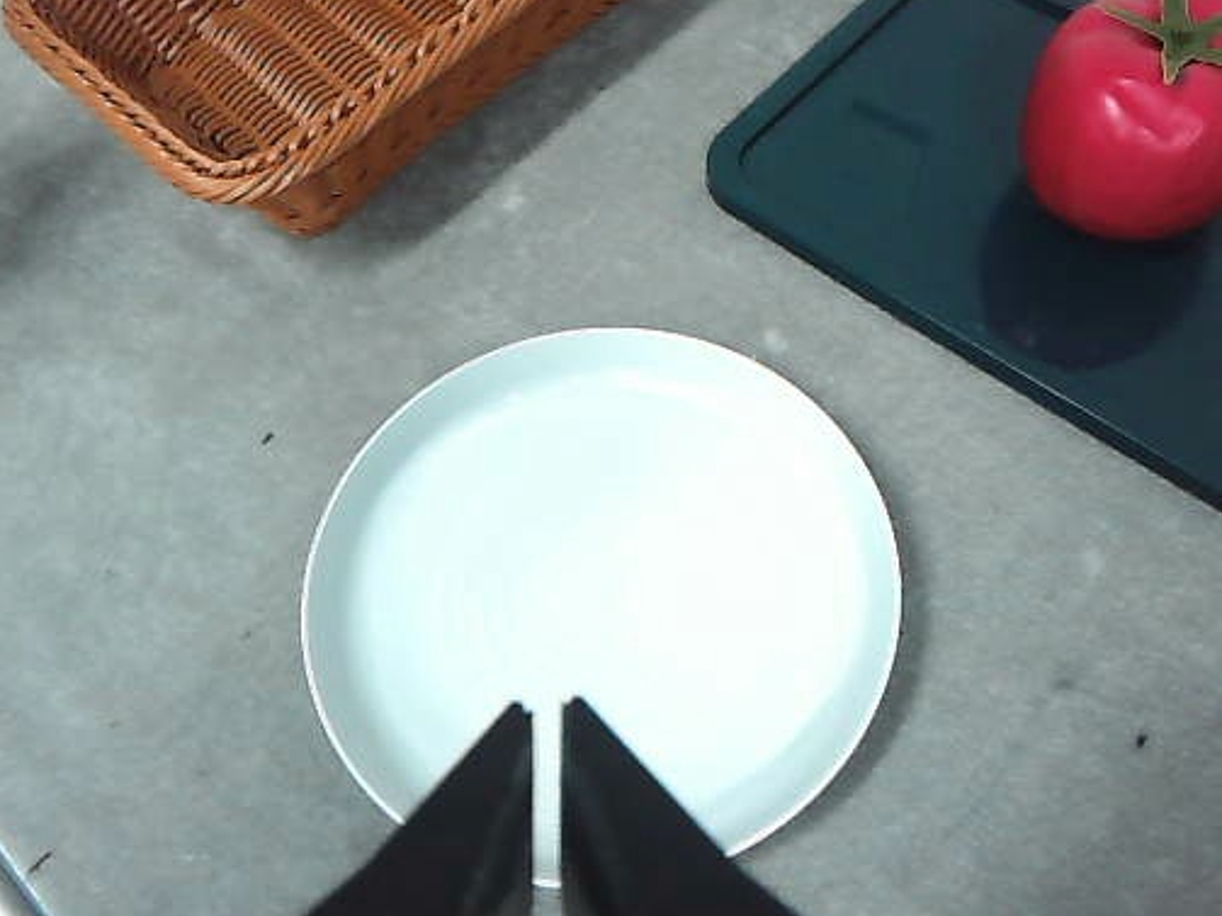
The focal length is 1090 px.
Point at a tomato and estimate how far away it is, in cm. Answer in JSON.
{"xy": [1152, 110], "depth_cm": 33.1}
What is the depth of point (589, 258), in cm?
42.4
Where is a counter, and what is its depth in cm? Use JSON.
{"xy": [64, 504], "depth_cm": 41.0}
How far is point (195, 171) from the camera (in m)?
0.392
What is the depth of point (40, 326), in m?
0.454
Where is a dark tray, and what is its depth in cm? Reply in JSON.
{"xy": [887, 164], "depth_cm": 41.7}
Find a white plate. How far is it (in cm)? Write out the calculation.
Location: (601, 577)
Edges: (304, 652), (898, 549)
Apparent size = √((898 - 304)² + (652 - 549)²) = 603 px
Physical size ≈ 18.6 cm
Depth = focal length · physical size / apparent size = 1090 · 18.6 / 603 = 33.6 cm
